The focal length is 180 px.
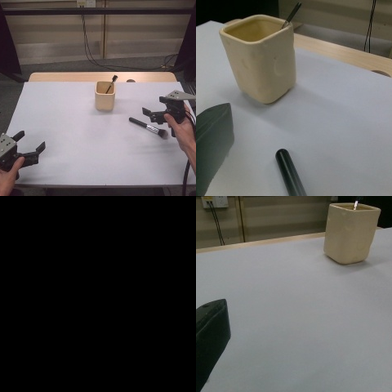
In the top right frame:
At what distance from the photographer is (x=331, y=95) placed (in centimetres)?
29.3

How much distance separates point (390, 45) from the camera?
1.363 m

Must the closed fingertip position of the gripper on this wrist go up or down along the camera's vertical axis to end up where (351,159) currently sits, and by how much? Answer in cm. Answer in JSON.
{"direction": "down", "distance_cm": 6.7}

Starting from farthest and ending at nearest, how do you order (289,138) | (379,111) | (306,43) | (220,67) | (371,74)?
(306,43), (220,67), (371,74), (379,111), (289,138)

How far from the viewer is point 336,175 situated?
0.646 feet

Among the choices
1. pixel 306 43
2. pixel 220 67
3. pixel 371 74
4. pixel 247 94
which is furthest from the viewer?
pixel 306 43

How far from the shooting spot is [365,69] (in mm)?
337

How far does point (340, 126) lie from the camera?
0.246m

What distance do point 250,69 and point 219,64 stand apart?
0.184 m

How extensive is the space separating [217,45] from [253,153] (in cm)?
33.3

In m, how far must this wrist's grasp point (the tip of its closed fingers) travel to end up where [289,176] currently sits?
0.109

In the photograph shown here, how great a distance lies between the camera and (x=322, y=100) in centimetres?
28.4

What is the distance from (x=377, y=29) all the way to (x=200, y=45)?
4.134ft

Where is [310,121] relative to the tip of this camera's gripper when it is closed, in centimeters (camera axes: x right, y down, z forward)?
(1.2, 2.7, 14.5)

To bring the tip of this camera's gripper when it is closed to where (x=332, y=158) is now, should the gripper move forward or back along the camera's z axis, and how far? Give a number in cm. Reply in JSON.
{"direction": "forward", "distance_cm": 10.0}

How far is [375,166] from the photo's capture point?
0.661 ft

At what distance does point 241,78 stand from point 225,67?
12.9 cm

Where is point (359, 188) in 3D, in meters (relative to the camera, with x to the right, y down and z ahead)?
(0.070, 0.096, 0.186)

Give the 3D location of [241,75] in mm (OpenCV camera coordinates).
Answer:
(-76, -33, 263)

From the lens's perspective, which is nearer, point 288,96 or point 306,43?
point 288,96

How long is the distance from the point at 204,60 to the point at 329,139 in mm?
331

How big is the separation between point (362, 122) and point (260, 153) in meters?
0.146

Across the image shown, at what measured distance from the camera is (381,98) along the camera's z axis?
279 millimetres

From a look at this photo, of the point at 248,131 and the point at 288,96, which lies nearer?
the point at 248,131

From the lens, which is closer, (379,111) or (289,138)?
(289,138)

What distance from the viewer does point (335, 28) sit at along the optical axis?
4.831ft

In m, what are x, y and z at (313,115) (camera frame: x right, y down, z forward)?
(0.029, 0.026, 0.264)
